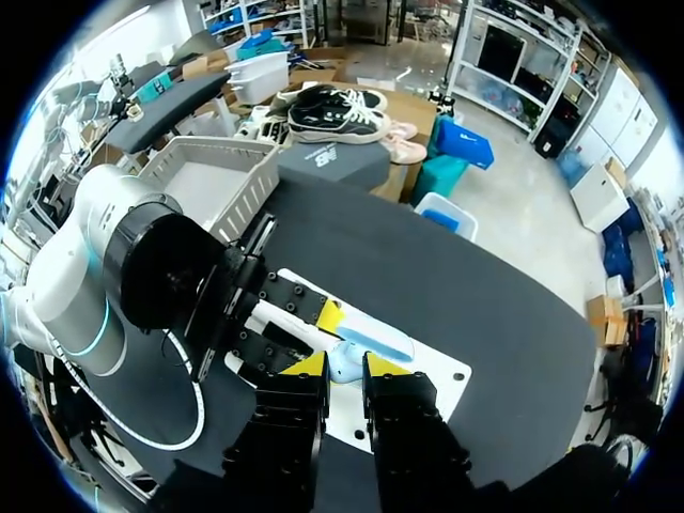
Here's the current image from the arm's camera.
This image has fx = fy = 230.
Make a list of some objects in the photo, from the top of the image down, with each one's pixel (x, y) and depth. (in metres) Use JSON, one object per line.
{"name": "black sneaker", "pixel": [353, 124], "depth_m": 0.529}
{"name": "pink shoe", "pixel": [404, 130], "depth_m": 0.729}
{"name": "pink shoe", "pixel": [402, 151], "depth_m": 0.680}
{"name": "gray shoe box", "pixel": [366, 167], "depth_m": 0.568}
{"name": "gray plastic crate", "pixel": [221, 184], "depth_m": 0.383}
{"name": "white plastic bin", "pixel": [467, 226], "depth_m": 1.019}

